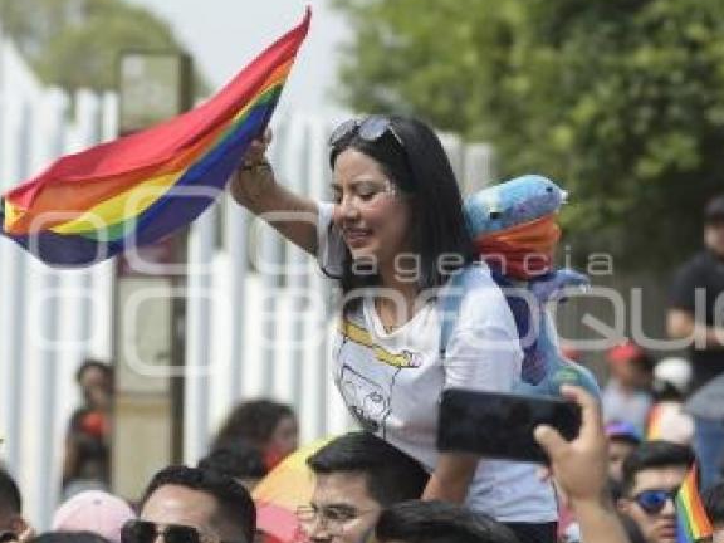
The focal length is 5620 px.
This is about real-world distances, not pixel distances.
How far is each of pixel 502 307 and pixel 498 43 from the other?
135ft

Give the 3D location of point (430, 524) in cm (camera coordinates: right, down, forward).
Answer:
(13, 48, 1056)

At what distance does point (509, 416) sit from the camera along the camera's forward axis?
968 centimetres

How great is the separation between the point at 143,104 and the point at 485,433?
17039mm

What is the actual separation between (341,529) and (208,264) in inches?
735

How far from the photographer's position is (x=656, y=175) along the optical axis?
47617 millimetres

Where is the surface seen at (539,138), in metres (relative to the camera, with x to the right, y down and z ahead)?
(1.58, -1.17, 49.81)

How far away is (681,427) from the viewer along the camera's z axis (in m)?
25.5

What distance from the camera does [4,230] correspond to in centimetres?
1384

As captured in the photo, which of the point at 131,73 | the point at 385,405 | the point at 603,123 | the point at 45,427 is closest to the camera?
the point at 385,405

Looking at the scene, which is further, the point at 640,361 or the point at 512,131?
the point at 512,131

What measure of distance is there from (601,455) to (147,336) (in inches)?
689

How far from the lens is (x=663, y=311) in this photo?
4905 cm

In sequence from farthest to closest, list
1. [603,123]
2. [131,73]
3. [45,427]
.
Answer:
[603,123] > [45,427] > [131,73]

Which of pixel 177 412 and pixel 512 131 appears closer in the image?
pixel 177 412

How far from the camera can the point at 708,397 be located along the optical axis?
2438 cm

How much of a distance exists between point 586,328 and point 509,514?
23085 millimetres

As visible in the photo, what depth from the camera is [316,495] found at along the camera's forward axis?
1253 cm

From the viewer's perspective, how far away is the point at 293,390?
105 feet

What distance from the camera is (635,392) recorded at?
31.4 meters

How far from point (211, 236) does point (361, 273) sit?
18.7 meters

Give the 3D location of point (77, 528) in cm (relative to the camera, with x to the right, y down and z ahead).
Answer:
(-83, 74, 1630)

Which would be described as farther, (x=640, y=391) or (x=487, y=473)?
(x=640, y=391)
